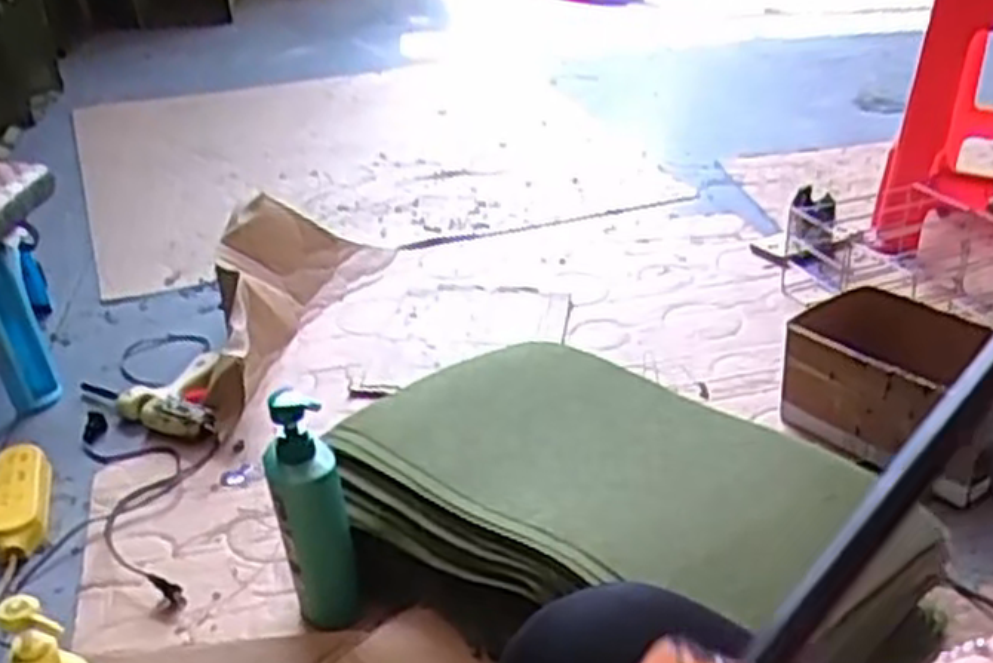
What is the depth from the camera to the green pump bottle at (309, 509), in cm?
105.9
